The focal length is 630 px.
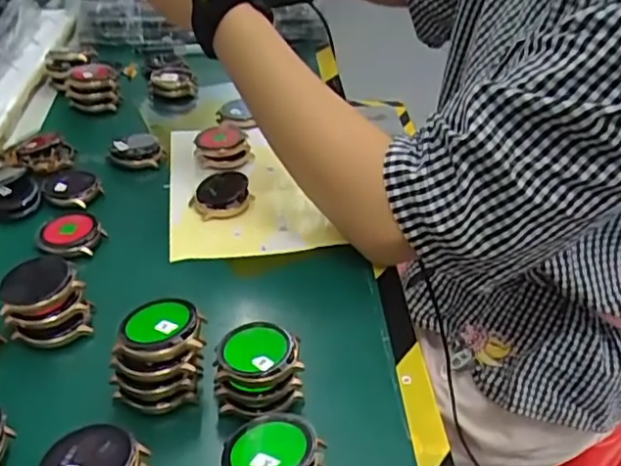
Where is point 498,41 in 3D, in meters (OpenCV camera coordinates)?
(0.167, -0.171, 0.563)

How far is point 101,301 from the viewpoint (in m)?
0.430

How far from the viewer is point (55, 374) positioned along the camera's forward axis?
0.384 m

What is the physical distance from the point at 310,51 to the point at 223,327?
0.471 meters

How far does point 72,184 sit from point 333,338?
0.253 meters

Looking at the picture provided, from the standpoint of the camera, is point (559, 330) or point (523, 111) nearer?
point (523, 111)

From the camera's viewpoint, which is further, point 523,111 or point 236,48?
point 236,48

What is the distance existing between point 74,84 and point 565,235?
471mm

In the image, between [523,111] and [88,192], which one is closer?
[523,111]

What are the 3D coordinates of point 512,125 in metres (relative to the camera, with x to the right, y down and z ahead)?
(0.123, -0.065, 0.385)

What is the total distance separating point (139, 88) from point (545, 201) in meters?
0.451

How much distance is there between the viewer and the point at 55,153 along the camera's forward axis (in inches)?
21.91

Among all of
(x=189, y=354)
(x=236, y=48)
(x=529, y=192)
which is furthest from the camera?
(x=236, y=48)

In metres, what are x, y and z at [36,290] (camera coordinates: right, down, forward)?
(-0.165, 0.034, 0.380)

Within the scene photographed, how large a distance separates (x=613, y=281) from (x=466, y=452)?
10.24 inches

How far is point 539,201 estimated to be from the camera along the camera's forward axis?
15.32 inches

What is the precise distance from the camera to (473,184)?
39.4cm

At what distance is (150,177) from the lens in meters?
0.558

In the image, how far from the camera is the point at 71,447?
0.287 meters

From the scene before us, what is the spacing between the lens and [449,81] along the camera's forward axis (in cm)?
67.1

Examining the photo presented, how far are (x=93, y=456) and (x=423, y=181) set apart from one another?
0.245 metres

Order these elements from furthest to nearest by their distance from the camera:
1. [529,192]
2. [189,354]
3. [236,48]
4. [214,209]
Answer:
[214,209] > [236,48] > [529,192] > [189,354]

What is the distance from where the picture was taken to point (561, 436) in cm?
66.1
